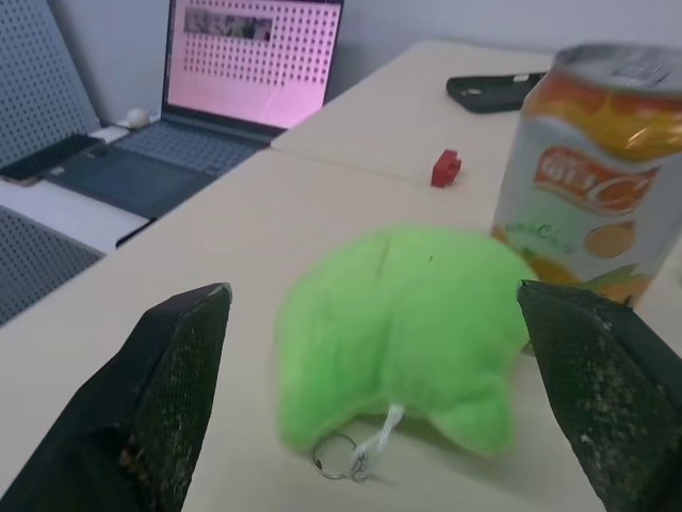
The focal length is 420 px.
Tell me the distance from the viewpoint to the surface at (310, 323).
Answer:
About 161 mm
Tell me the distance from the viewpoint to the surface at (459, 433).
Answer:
About 139 mm
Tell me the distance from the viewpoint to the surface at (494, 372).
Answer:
About 142 mm
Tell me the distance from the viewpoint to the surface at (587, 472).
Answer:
About 76 mm
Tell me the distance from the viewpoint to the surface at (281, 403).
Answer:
About 154 mm
